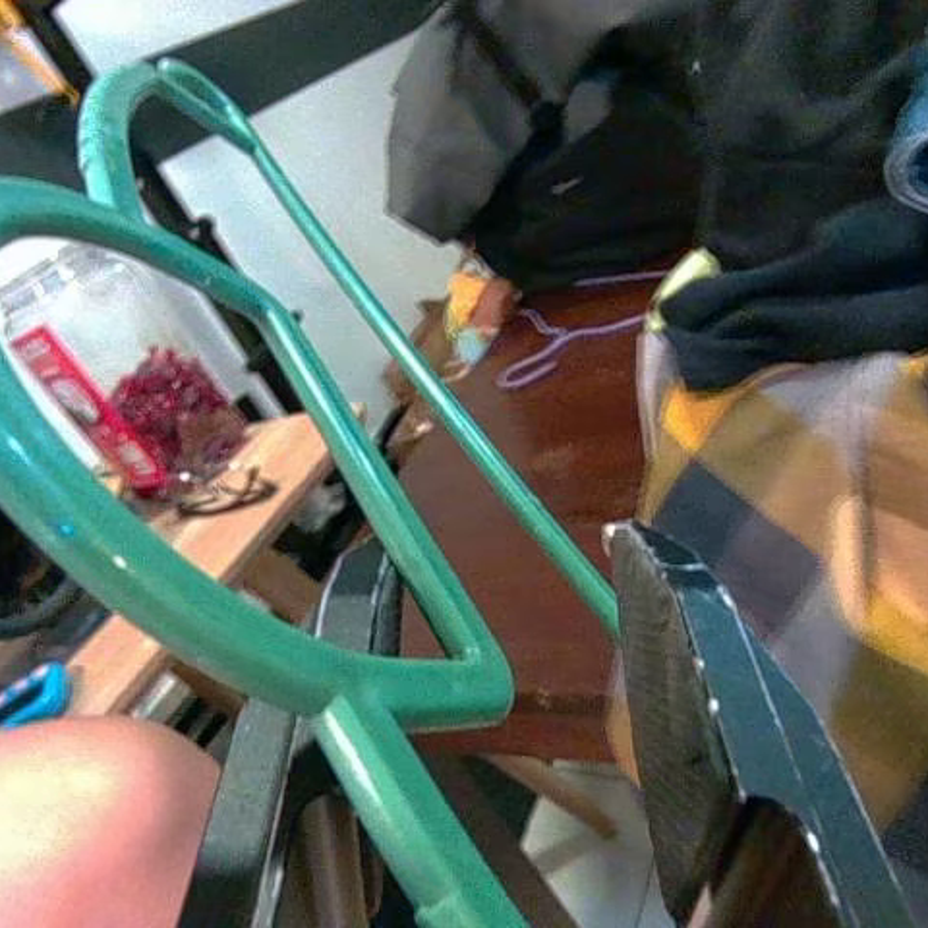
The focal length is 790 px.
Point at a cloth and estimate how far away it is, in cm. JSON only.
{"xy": [890, 279], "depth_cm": 26.3}
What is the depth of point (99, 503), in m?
0.062
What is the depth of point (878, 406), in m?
0.256
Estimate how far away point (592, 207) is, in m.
0.840
